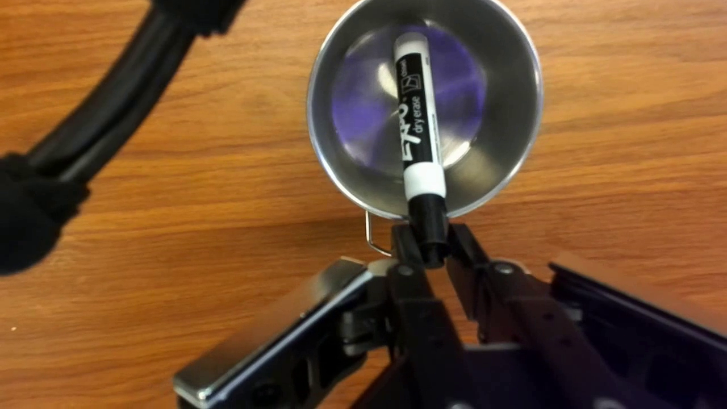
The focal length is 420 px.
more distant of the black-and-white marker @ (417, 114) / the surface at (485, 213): the surface at (485, 213)
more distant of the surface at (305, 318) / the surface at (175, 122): the surface at (175, 122)
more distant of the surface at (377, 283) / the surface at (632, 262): the surface at (632, 262)
